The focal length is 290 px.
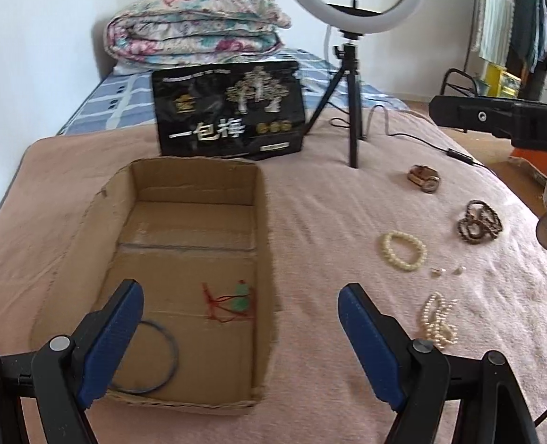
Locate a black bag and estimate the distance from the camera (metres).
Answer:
(229,112), 0.410 metres

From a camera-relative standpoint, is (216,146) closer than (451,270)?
No

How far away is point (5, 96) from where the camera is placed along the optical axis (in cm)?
31.5

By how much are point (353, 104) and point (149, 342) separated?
44.2 cm

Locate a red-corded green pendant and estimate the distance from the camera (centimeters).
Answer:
(242, 300), 25.9 centimeters

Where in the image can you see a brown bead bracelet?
(479, 223)

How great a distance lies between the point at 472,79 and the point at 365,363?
6.957 ft

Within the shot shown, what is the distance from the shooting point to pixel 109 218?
279 mm

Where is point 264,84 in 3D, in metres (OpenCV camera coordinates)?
(-0.010, -0.209, 0.411)

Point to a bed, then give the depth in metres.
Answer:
(307, 429), 0.183 metres

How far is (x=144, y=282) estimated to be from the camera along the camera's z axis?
26.1 centimetres

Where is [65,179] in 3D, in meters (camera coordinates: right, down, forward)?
(-0.330, -0.066, 0.376)

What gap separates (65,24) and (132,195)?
68.4 centimetres

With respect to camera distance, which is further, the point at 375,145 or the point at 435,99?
the point at 375,145

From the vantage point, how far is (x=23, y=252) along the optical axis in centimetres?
26.0

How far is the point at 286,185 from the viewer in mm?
409

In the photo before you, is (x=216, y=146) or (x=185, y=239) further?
(x=216, y=146)

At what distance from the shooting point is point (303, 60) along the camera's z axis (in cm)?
122.2

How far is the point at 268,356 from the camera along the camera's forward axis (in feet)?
0.552

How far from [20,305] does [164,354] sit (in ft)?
0.574

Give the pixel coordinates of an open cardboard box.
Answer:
(260, 211)

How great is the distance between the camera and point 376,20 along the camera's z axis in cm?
36.0

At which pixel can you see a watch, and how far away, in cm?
(423, 177), 43.2 cm
